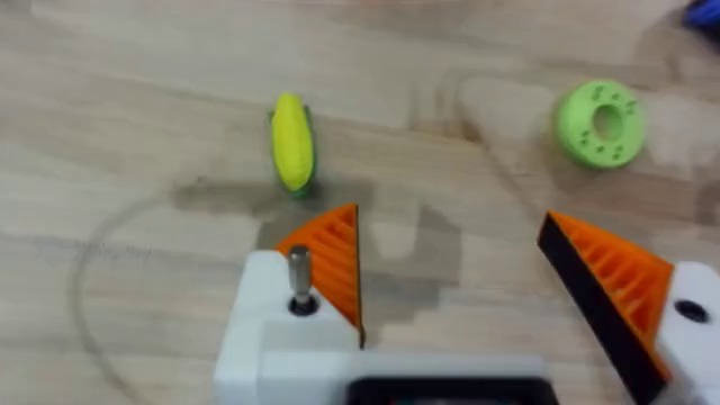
For this image, determine the depth of the point at (138,385). 0.337 meters
How far is the point at (181,386) from where the picture was taken? 0.343 meters
From this vantage point, how far off is the point at (125,200)? 0.338 meters
Of the point at (212,339) and the point at (666,115), which sits deeper in the scene? the point at (666,115)
